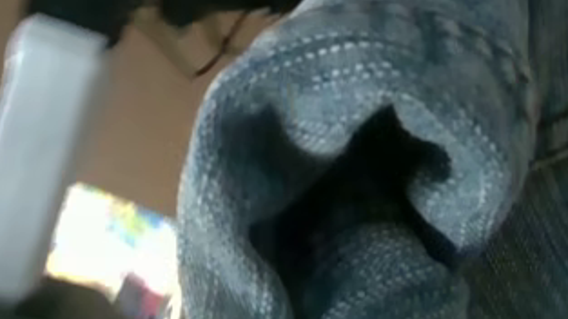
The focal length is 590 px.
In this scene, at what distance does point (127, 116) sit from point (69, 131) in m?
0.511

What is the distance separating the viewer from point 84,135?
0.375 m

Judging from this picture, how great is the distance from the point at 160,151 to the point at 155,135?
0.027 metres

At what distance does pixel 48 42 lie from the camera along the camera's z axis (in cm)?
35.1

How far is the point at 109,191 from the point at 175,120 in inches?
5.93

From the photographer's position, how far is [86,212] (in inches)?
100.22

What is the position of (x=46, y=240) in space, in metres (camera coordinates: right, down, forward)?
(-0.154, 0.052, 0.381)

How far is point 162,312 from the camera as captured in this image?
2470 millimetres

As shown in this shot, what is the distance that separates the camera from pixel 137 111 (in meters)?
0.866

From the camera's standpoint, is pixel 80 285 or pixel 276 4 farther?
pixel 80 285

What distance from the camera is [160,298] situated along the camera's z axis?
99.96 inches

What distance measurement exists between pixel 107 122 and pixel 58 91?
522 mm

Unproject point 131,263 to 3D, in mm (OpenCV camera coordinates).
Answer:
(-672, 456, 2621)

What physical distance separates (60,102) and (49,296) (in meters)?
0.135

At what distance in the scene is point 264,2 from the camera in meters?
0.389

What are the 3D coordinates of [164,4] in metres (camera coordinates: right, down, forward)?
(-0.077, -0.100, 0.370)

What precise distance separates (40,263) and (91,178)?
52.7 centimetres

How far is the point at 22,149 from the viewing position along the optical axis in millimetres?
364

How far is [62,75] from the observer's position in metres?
0.357
